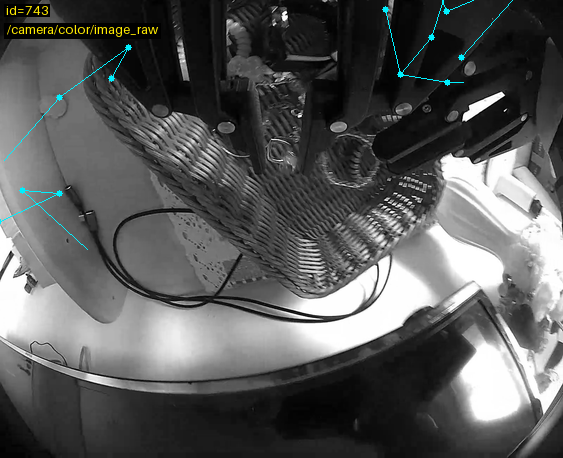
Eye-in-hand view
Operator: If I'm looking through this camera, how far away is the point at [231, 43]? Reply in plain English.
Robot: The depth is 107mm.
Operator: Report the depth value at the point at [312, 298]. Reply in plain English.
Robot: Looks like 212mm.
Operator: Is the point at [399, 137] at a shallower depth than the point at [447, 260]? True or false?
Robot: True.
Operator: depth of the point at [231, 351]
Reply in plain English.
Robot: It's 212mm away.
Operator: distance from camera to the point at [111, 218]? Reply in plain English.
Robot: Roughly 186mm from the viewpoint.
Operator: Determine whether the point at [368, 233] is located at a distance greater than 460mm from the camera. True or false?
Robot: False.
